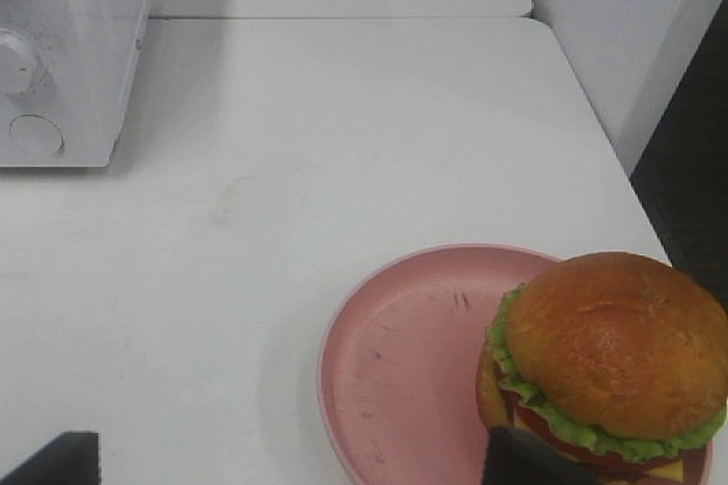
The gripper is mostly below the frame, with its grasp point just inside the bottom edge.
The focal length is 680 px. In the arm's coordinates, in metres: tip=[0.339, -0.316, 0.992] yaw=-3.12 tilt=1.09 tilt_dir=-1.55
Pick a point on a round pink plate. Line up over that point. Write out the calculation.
Round pink plate: at (400, 396)
Spot straight below the gripper: below the picture
Offset right in the picture ≈ 0.070 m
Offset up in the picture ≈ 0.163 m
Picture right, in the arm's axes = (cos(yaw), sin(yaw)) = (cos(-3.12), sin(-3.12)) = (-1.000, -0.022)
Picture up, in the arm's axes = (-sin(yaw), cos(yaw)) = (0.022, -1.000)
Move = offset right × picture right + offset up × picture up = 0.070 × (-1.000, -0.022) + 0.163 × (0.022, -1.000) = (-0.066, -0.165) m
Goal = tip + move = (0.339, -0.316) + (-0.066, -0.165) = (0.273, -0.481) m
Distance to move = √((-0.066)² + (-0.165)²) = 0.178 m
Lined up before the move (within 0.02 m)? 0.178 ≥ 0.02, so no
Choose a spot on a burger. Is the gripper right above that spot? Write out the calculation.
Burger: at (612, 343)
Spot straight below the gripper: below the picture
Offset right in the picture ≈ 0.144 m
Offset up in the picture ≈ 0.127 m
Picture right, in the arm's axes = (cos(yaw), sin(yaw)) = (cos(-3.12), sin(-3.12)) = (-1.000, -0.022)
Picture up, in the arm's axes = (-sin(yaw), cos(yaw)) = (0.022, -1.000)
Move = offset right × picture right + offset up × picture up = 0.144 × (-1.000, -0.022) + 0.127 × (0.022, -1.000) = (-0.141, -0.130) m
Goal = tip + move = (0.339, -0.316) + (-0.141, -0.130) = (0.198, -0.446) m
Distance to move = √((-0.141)² + (-0.130)²) = 0.192 m
Lined up (within 0.02 m)? 0.192 ≥ 0.02, so no
